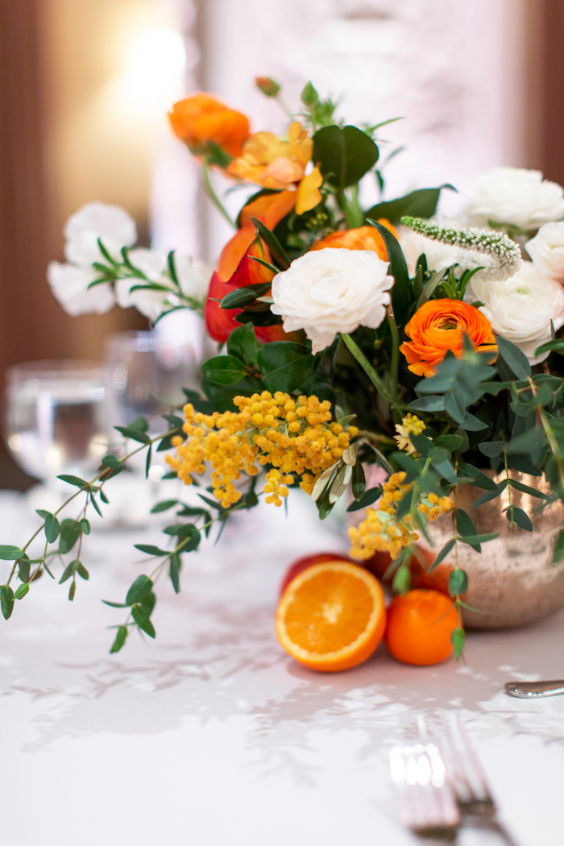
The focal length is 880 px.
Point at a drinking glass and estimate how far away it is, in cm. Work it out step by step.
Position in the image: (57, 418)
Opposite edges: (52, 362), (61, 489)
Size in the image = √((61 − 52)² + (489 − 362)²) = 127 px
True size ≈ 11.7 cm
Distance from the camera = focal length × true size ÷ size in the image = 880 × 11.7 ÷ 127 = 81.1 cm
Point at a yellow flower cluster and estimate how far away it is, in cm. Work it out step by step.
Position in the image: (261, 443)
Opposite edges: (167, 457), (358, 429)
Size in the image = √((358 − 167)² + (457 − 429)²) = 193 px
True size ≈ 10.8 cm
Distance from the camera = focal length × true size ÷ size in the image = 880 × 10.8 ÷ 193 = 49.2 cm
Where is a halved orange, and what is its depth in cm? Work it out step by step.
Position in the image: (331, 615)
Opposite edges: (291, 655), (373, 576)
Size in the image = √((373 − 291)² + (655 − 576)²) = 114 px
True size ≈ 7.4 cm
Distance from the camera = focal length × true size ÷ size in the image = 880 × 7.4 ÷ 114 = 57.1 cm
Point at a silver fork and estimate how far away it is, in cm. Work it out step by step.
Position in the image: (424, 792)
Opposite edges: (407, 746), (442, 840)
Size in the image = √((442 − 407)² + (840 − 746)²) = 100 px
True size ≈ 5.1 cm
Distance from the camera = focal length × true size ÷ size in the image = 880 × 5.1 ÷ 100 = 44.9 cm
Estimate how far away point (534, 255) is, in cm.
54.2
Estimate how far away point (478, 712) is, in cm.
51.3
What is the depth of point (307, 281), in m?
0.483
